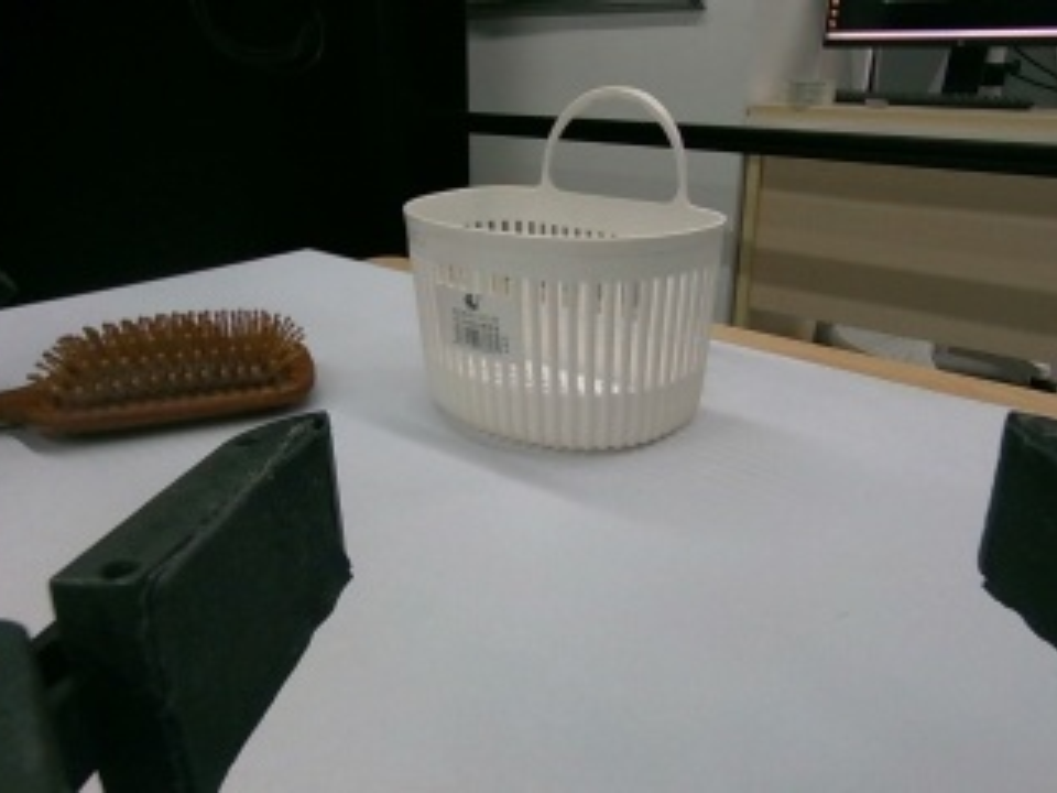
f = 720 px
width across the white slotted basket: 14.1cm
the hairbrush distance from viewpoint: 33.3cm
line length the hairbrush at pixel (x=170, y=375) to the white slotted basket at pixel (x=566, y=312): 19.1cm
